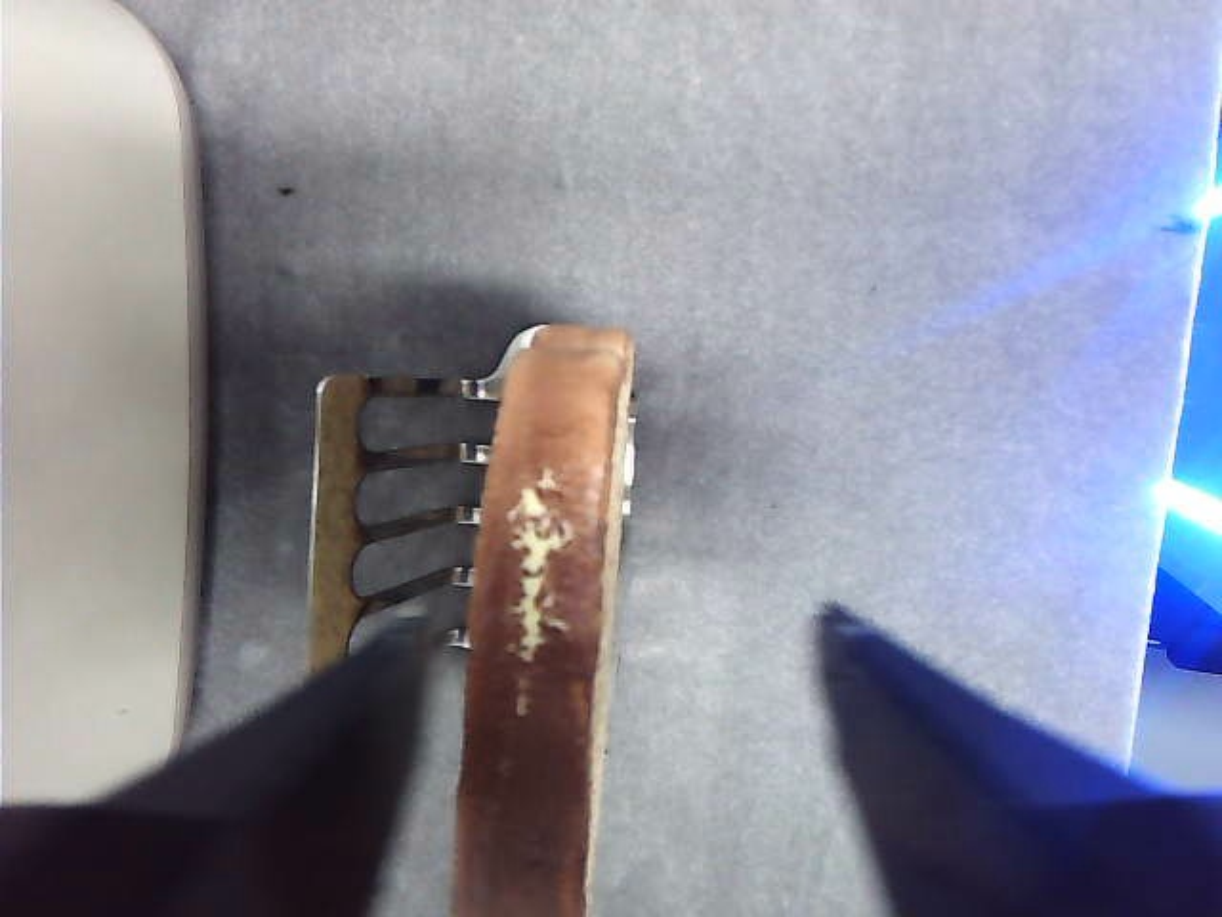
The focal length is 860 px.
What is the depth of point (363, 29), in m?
0.254
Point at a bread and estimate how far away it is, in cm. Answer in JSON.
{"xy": [541, 610], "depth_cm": 11.1}
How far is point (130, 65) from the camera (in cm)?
22.6
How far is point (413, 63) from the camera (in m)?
0.252
